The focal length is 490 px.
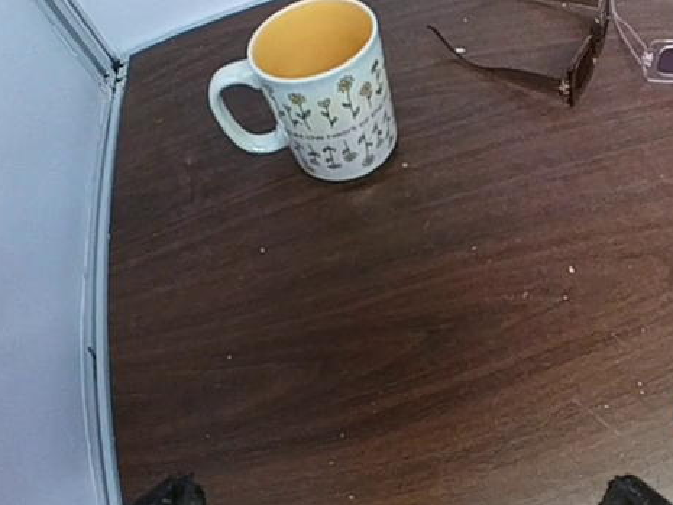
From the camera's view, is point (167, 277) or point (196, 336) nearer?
point (196, 336)

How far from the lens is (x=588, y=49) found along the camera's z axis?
355 millimetres

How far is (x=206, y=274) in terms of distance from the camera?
0.38m

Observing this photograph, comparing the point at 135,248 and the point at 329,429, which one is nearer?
the point at 329,429

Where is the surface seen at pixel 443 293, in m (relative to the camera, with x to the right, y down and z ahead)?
(0.074, 0.028, 0.330)

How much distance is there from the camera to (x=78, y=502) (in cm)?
34.1

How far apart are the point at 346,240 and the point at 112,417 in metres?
0.24

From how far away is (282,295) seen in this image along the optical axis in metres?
0.36

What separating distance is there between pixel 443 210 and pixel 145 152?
301 mm

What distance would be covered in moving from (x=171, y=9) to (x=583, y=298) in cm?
55.7

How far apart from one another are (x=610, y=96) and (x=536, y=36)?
0.323 ft

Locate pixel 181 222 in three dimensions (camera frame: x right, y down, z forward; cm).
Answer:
(-13.5, -2.6, 41.0)

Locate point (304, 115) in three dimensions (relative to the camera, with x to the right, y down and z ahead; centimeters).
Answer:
(-2.2, -8.9, 31.0)

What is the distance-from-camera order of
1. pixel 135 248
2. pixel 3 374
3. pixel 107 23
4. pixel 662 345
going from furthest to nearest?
pixel 107 23
pixel 135 248
pixel 3 374
pixel 662 345

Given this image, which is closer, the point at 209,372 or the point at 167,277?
the point at 209,372

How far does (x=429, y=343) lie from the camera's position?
31.7 cm

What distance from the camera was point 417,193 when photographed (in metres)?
0.37

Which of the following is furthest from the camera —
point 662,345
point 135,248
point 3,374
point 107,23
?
point 107,23

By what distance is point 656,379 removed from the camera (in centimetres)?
26.6

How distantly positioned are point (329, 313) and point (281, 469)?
0.11 meters

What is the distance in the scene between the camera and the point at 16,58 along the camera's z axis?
0.41 metres

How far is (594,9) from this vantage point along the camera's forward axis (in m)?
0.42

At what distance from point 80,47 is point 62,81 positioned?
0.222 feet
